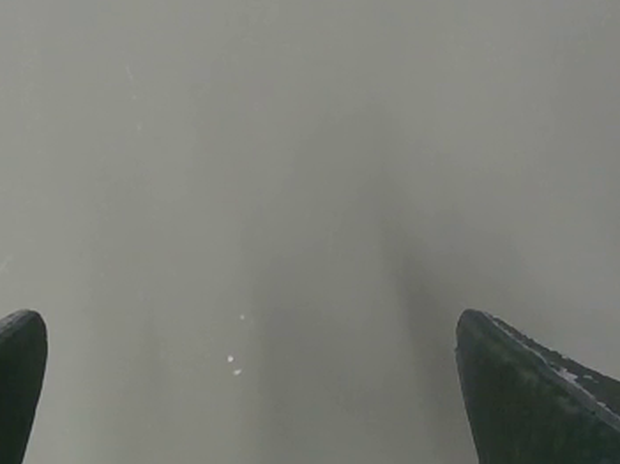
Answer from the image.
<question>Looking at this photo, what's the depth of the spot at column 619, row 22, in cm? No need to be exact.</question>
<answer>Roughly 23cm.</answer>
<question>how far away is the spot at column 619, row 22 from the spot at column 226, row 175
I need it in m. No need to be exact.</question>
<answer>Roughly 0.14m.</answer>
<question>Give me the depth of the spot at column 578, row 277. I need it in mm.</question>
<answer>Roughly 213mm.</answer>
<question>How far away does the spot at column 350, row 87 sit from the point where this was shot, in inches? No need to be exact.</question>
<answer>Roughly 10in.</answer>
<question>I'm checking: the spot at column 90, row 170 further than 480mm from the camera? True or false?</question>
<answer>False.</answer>
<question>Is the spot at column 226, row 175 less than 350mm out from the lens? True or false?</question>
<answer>True.</answer>
